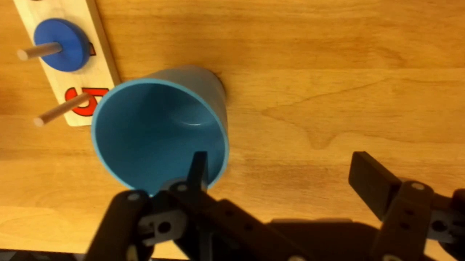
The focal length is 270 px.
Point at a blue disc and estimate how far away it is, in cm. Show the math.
Location: (71, 45)
Endpoints: (46, 63), (76, 25)
Size in pixels = √((76 - 46)² + (63 - 25)²) = 48 px
Physical size ≈ 3.8 cm
Depth = focal length · physical size / size in pixels = 270 · 3.8 / 48 = 21.4 cm
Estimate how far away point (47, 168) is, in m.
0.279
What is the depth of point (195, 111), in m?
0.231
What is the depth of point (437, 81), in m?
0.205
